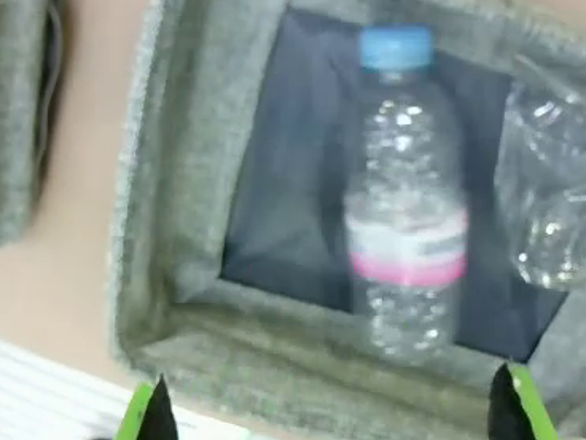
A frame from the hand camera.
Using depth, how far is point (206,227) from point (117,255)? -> 7.7cm
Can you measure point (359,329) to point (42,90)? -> 22.7cm
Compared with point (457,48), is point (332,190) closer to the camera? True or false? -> false
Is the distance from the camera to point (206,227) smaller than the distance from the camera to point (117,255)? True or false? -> false
